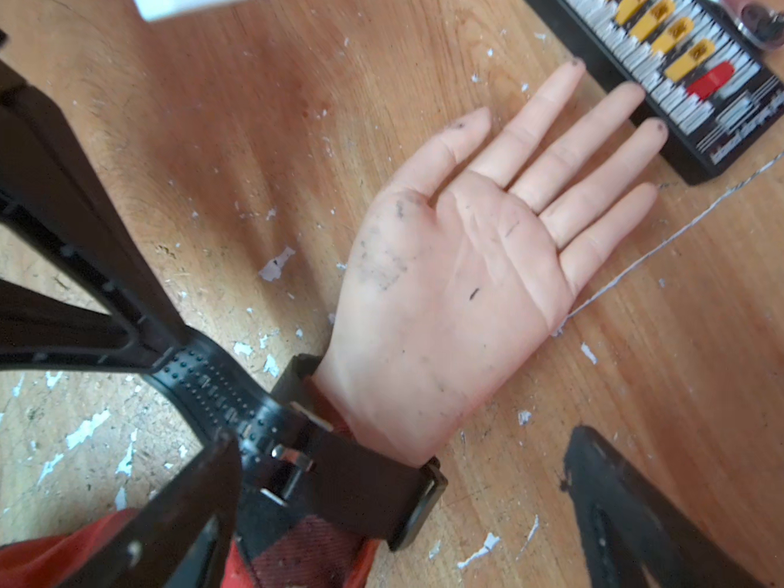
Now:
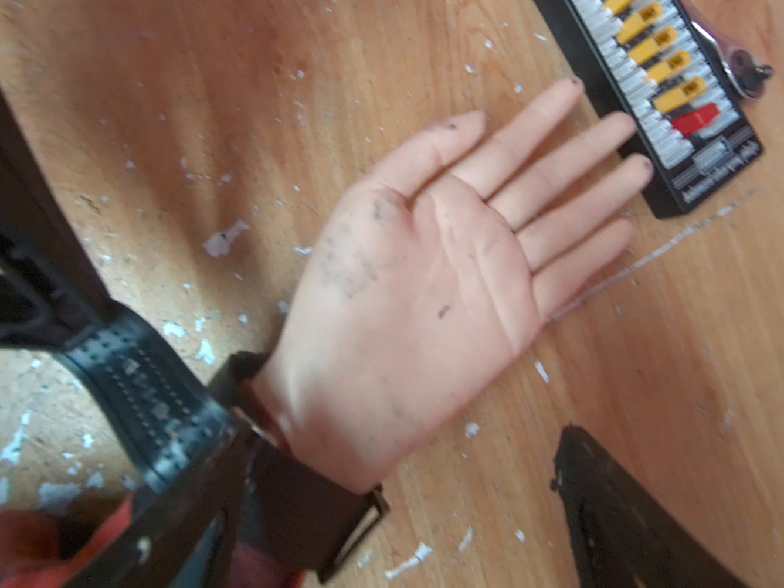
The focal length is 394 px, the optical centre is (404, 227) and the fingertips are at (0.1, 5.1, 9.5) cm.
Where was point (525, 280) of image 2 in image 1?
[551, 256]
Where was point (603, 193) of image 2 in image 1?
[620, 161]
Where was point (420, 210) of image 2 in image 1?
[441, 206]
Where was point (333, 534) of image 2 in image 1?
[398, 504]
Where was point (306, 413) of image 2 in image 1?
[357, 396]
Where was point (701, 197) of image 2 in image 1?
[730, 155]
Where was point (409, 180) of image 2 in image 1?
[427, 180]
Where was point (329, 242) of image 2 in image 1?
[362, 244]
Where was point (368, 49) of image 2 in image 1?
[380, 80]
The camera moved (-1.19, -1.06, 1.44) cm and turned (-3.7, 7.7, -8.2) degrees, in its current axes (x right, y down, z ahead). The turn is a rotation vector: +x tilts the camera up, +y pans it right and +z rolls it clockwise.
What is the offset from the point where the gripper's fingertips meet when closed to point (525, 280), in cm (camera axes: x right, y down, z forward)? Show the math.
In image 1: (551, 256)
Lens distortion: small
Corrected for the turn = (551, 256) rotated by (3.7, -7.7, 8.2) degrees = (489, 246)
Disparity in x = 489 − 525 = -36 px
Pixels from centre = 489 − 404 = 85 px
Depth = (focal length × move right − pixels from centre × move ahead) / disparity = (394 × (-1.19) − 85 × 1.44) / (-36) = (-468.86 − 122.4) / (-36) = -591.26 / (-36) = 16.4 cm
Right of the camera ≈ 5.0 cm
Down from the camera ≈ 2.0 cm
From the fingertips = (right, down, depth) − fingertips = (5.0, 2.0, 16.4) − (0.1, 5.1, 9.5) = (4.9, -3.1, 6.9) cm
Would the fingertips close on that exact spot? no
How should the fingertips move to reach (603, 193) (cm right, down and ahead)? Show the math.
In image 1: (620, 161)
Lens distortion: small
Corrected for the turn = (620, 161) rotated by (3.7, -7.7, 8.2) degrees = (566, 166)
Disparity in x = 566 − 603 = -37 px
Pixels from centre = 566 − 404 = 162 px
Depth = (focal length × move right − pixels from centre × move ahead) / disparity = (394 × (-1.19) − 162 × 1.44) / (-37) = (-468.86 − 233.28) / (-37) = -702.14 / (-37) = 19.0 cm
Right of the camera = (x − centre x) × depth / focal length = (603 − 404) × 19.0 / 394 = 9.6 cm
Down from the camera = (y − centre y) × depth / focal length = (193 − 227) × 19.0 / 394 = -1.6 cm
From the fingertips = (right, down, depth) − fingertips = (9.6, -1.6, 19.0) − (0.1, 5.1, 9.5) = (9.5, -6.7, 9.5) cm
Would the fingertips close on that exact spot? no
